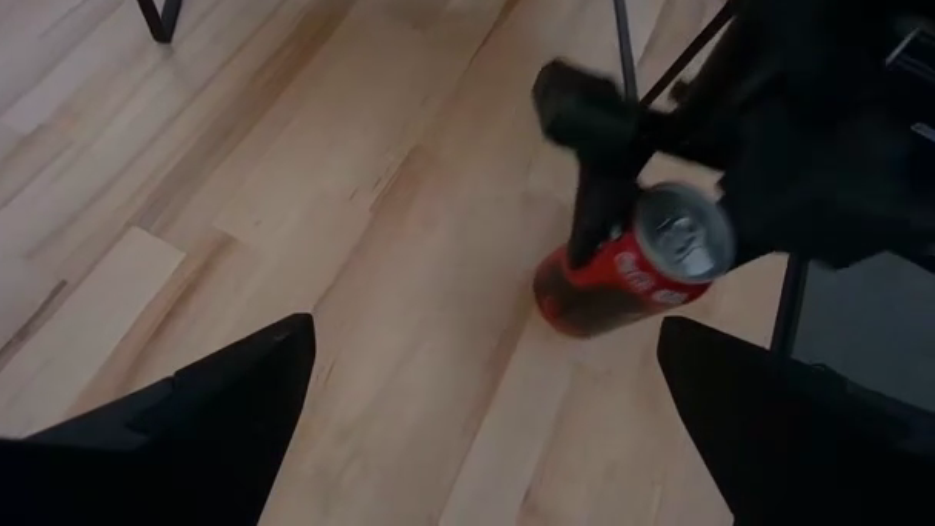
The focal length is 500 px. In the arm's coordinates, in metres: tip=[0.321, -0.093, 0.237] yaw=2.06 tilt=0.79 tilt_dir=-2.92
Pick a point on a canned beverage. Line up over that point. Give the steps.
Canned beverage: at (663, 257)
Going straight down, the gripper lands at: (369, 423)
Offset right in the image ≈ 0.123 m
Offset up in the image ≈ 0.068 m
Image right, in the arm's axes = (cos(yaw), sin(yaw)) = (cos(2.06), sin(2.06)) = (-0.470, 0.883)
Image up, in the arm's axes = (-sin(yaw), cos(yaw)) = (-0.883, -0.470)
Move = offset right × image right + offset up × image up = 0.123 × (-0.470, 0.883) + 0.068 × (-0.883, -0.470) = (-0.118, 0.077) m
New position = tip + move = (0.321, -0.093) + (-0.118, 0.077) = (0.203, -0.016) m
Length of the move = √((-0.118)² + 0.077²) = 0.141 m
Lined up before moving (within 0.02 m)? 0.141 ≥ 0.02, so no
